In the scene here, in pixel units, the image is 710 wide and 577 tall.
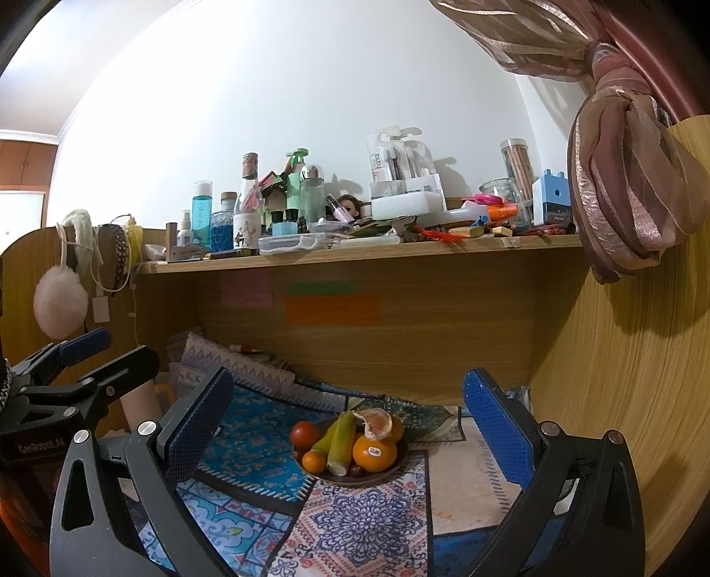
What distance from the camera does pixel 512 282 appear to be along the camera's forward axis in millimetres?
457

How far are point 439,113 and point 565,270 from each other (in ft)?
1.303

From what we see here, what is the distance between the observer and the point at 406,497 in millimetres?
300

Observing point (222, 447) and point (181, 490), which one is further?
point (222, 447)

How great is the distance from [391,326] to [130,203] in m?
0.969

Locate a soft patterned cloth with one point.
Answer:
(368, 523)

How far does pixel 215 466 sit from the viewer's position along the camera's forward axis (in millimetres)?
352

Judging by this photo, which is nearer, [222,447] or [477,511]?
[477,511]

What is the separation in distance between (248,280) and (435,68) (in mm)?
663

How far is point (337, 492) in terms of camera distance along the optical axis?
0.322 meters

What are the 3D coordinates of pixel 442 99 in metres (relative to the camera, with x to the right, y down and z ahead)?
(0.205, -0.421, 0.455)

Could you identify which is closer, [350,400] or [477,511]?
[477,511]

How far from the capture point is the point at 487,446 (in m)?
0.378

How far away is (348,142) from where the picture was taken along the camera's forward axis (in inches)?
20.43

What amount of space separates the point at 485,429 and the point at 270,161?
0.645 meters

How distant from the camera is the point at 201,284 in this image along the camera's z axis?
0.635m

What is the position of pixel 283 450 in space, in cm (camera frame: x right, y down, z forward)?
(-11.4, 27.7, 42.1)

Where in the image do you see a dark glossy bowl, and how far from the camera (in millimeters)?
(399, 462), 358 millimeters

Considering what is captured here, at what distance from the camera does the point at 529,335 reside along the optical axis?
45.7cm

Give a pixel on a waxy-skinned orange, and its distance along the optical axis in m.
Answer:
(375,452), 0.346 m
